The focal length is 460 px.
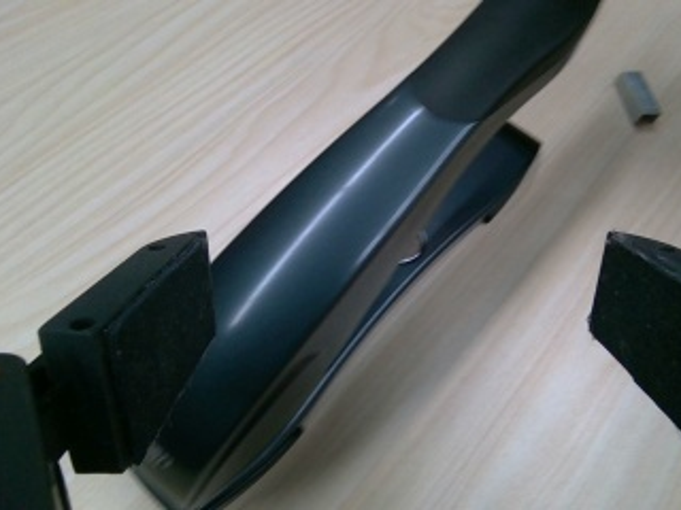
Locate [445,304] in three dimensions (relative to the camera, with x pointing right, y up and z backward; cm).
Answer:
(4.8, -2.3, -20.8)

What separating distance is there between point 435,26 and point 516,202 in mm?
137

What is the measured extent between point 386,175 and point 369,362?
9.2 centimetres

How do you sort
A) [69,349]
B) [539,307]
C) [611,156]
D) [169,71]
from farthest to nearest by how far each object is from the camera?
[169,71] → [611,156] → [539,307] → [69,349]

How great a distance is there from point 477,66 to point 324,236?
0.240 ft

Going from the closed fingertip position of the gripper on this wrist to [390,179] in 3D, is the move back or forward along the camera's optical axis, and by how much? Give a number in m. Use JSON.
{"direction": "forward", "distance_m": 0.025}

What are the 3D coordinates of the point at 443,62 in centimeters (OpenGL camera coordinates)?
(3.3, 6.1, -14.4)

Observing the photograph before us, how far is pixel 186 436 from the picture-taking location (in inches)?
5.07

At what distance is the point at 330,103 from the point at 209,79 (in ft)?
0.231

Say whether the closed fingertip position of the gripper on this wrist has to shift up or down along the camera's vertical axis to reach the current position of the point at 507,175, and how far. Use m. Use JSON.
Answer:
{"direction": "up", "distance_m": 0.041}

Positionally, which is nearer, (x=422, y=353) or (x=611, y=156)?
(x=422, y=353)

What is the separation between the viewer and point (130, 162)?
0.241 m

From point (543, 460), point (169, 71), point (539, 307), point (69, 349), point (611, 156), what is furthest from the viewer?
point (169, 71)

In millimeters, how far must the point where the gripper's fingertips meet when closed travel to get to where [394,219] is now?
26

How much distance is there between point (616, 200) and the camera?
0.767 ft

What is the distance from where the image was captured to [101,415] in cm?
6.8

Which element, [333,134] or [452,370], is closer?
[452,370]

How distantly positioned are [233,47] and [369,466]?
24.1cm

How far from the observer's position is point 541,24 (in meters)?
0.146

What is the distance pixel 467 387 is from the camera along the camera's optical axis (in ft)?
0.629

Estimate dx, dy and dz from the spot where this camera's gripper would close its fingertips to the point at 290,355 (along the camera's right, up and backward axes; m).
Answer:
(-0.032, -0.026, -0.018)

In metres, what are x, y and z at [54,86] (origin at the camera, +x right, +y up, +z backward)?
(-0.156, 0.093, -0.263)

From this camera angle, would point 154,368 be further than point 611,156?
No

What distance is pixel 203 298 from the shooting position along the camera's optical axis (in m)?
0.096

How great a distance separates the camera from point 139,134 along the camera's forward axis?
0.249m

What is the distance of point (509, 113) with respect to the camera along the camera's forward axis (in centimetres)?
15.3

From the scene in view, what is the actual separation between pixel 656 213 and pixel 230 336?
0.226m
